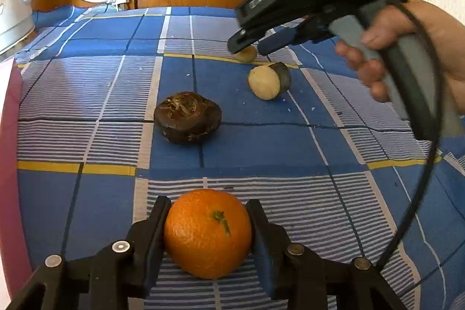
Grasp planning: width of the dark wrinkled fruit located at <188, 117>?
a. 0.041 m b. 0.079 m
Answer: a. 0.041 m
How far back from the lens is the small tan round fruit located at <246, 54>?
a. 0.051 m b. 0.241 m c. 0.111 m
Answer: b. 0.241 m
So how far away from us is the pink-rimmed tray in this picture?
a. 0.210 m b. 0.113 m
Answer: b. 0.113 m
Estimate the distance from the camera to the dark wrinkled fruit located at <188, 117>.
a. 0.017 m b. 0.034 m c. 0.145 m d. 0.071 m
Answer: c. 0.145 m
